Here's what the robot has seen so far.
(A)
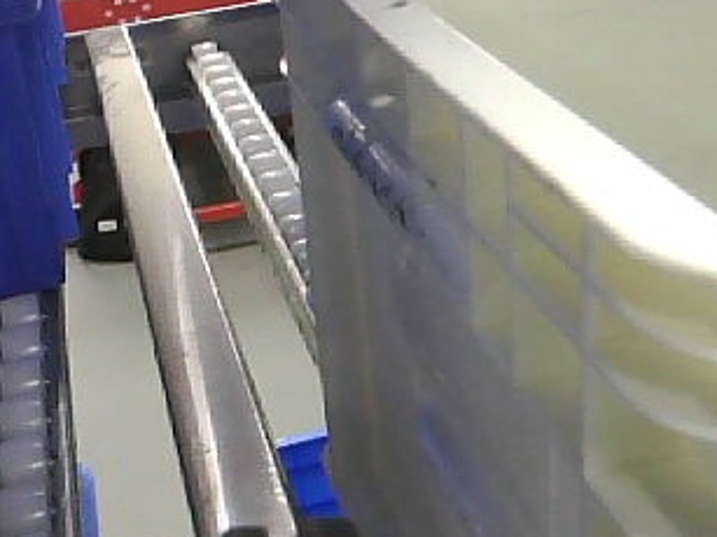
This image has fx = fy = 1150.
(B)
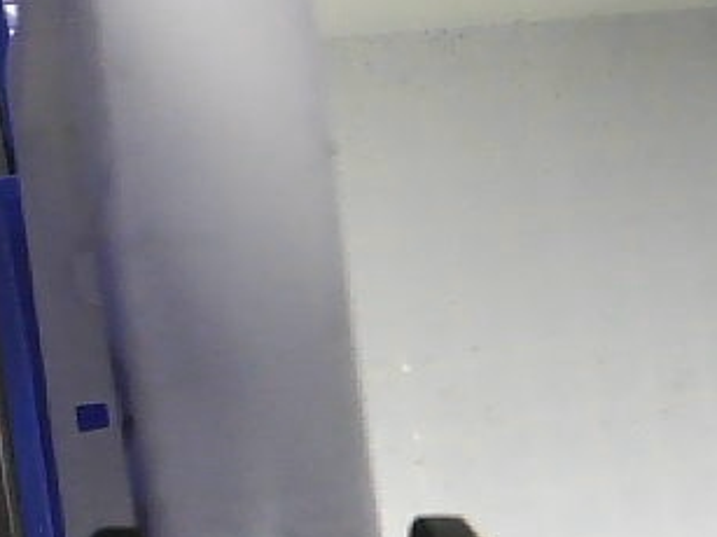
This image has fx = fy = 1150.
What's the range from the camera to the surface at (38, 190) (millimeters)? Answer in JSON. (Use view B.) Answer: {"value_mm": 246}
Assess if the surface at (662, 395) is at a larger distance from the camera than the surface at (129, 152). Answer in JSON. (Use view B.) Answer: {"value": true}
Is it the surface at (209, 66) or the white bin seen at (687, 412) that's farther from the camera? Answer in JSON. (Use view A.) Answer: {"value": "surface at (209, 66)"}
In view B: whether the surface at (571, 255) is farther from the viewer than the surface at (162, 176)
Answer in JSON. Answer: {"value": true}
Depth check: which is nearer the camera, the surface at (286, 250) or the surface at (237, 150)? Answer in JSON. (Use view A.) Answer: {"value": "surface at (286, 250)"}
